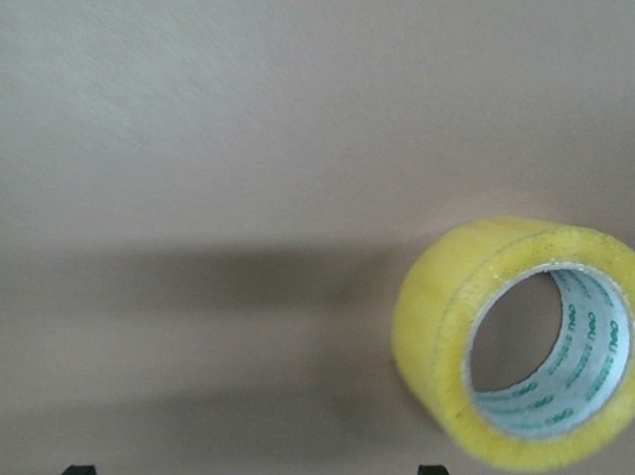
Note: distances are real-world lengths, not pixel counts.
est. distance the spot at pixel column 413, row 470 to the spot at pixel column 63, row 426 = 173 millimeters
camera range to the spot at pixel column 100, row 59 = 220 millimeters
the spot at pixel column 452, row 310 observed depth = 220 millimeters
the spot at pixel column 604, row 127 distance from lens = 270 millimeters
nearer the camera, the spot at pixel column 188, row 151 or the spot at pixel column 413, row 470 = the spot at pixel column 188, row 151
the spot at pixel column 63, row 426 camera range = 235 millimeters
